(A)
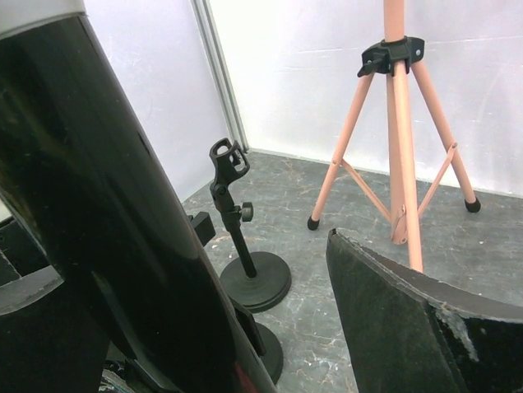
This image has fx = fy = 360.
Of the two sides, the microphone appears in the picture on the left.
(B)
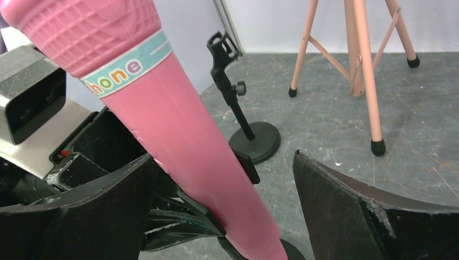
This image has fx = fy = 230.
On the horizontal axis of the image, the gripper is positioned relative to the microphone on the right.
